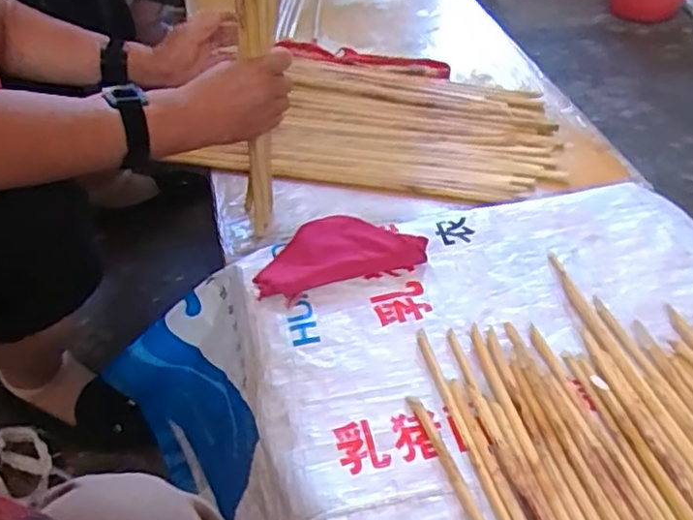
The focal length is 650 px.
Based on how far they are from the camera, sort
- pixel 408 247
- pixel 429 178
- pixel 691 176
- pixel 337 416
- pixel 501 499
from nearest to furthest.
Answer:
pixel 501 499, pixel 337 416, pixel 408 247, pixel 429 178, pixel 691 176

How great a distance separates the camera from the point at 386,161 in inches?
34.07

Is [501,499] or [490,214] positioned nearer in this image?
[501,499]

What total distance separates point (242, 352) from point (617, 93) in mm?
1079

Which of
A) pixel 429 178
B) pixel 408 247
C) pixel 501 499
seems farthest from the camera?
pixel 429 178

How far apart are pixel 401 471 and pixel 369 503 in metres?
0.036

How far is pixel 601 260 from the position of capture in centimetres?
65.2

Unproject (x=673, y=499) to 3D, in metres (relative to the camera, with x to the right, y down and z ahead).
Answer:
(0.233, 0.170, 0.470)

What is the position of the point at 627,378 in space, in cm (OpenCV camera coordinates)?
(23.2, 9.7, 54.4)

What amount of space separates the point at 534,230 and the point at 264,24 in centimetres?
34.9

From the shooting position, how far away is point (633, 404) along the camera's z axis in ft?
1.724

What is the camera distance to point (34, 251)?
56.8cm

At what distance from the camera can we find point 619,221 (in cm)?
69.3

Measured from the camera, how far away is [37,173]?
0.548 meters

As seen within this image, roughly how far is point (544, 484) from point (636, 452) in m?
0.079

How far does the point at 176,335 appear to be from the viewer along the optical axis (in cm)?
71.3

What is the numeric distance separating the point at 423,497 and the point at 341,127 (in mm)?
577

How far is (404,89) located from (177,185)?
502 millimetres

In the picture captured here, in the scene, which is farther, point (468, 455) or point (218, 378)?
point (218, 378)

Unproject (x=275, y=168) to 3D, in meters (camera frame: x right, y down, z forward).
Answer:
(-0.095, -0.122, 0.866)

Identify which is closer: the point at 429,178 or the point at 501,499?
the point at 501,499

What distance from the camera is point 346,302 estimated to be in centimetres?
62.3

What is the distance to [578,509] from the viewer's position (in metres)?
0.462
